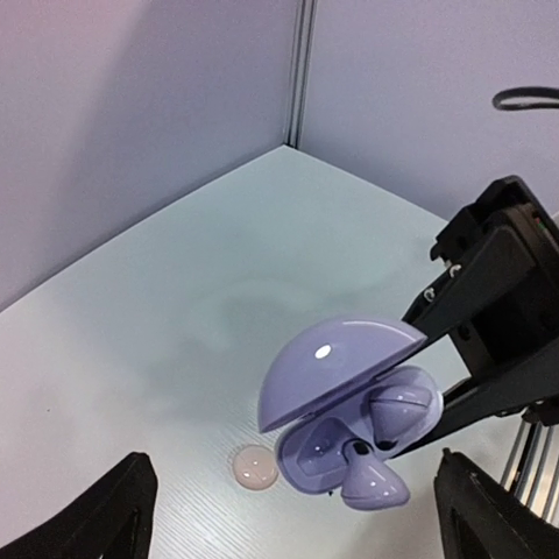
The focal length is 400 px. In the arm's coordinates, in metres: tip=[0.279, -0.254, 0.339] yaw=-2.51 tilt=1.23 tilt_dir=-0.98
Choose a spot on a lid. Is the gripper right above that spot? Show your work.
Lid: at (341, 352)
Spot straight below the gripper: (294, 479)
Offset right in the picture ≈ 0.008 m
Offset up in the picture ≈ 0.023 m
Picture right, in the arm's axes = (cos(yaw), sin(yaw)) = (cos(-2.51), sin(-2.51)) = (-0.807, -0.590)
Picture up, in the arm's axes = (-sin(yaw), cos(yaw)) = (0.590, -0.807)
Move = offset right × picture right + offset up × picture up = 0.008 × (-0.807, -0.590) + 0.023 × (0.590, -0.807) = (0.007, -0.023) m
Goal = tip + move = (0.279, -0.254) + (0.007, -0.023) = (0.286, -0.277) m
Length of the move = √(0.007² + (-0.023)²) = 0.024 m
Lined up (within 0.02 m)? 0.024 ≥ 0.02, so no
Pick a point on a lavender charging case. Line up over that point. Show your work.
Lavender charging case: at (322, 377)
Spot straight below the gripper: (294, 479)
Offset right in the picture ≈ 0.004 m
Offset up in the picture ≈ 0.017 m
Picture right, in the arm's axes = (cos(yaw), sin(yaw)) = (cos(-2.51), sin(-2.51)) = (-0.807, -0.590)
Picture up, in the arm's axes = (-sin(yaw), cos(yaw)) = (0.590, -0.807)
Move = offset right × picture right + offset up × picture up = 0.004 × (-0.807, -0.590) + 0.017 × (0.590, -0.807) = (0.007, -0.016) m
Goal = tip + move = (0.279, -0.254) + (0.007, -0.016) = (0.286, -0.270) m
Length of the move = √(0.007² + (-0.016)²) = 0.017 m
Lined up already (within 0.02 m)? 0.017 < 0.02, so yes
